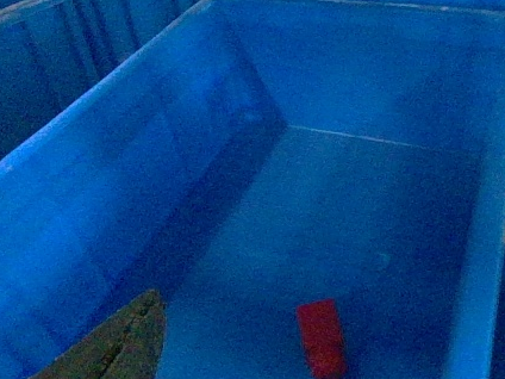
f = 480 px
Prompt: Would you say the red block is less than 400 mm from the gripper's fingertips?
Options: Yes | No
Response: Yes

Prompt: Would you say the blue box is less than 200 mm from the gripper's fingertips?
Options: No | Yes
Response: No

